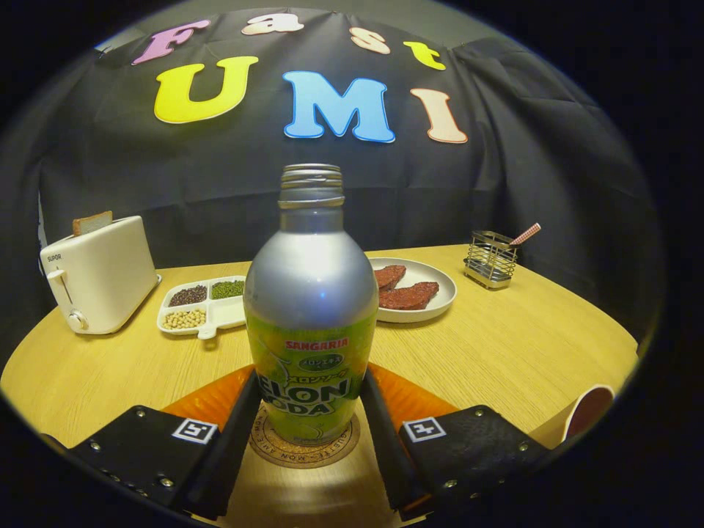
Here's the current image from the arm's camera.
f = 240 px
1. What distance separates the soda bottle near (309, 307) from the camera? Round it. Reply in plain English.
The depth of the soda bottle near (309, 307) is 8 cm.
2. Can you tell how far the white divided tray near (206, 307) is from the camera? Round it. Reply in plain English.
Along the camera's viewing axis, the white divided tray near (206, 307) is 27 cm out.
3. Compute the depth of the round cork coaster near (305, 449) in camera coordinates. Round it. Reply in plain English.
From the lens, the round cork coaster near (305, 449) is about 11 cm away.
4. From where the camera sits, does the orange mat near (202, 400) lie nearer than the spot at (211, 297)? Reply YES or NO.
YES.
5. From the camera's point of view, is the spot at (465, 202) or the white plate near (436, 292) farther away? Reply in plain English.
Comparing the spot at (465, 202) and the white plate near (436, 292), the more distant object is the spot at (465, 202).
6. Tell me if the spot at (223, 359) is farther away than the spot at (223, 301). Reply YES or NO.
NO.
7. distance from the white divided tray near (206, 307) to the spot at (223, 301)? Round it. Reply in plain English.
The distance from the white divided tray near (206, 307) to the spot at (223, 301) is 3 cm.
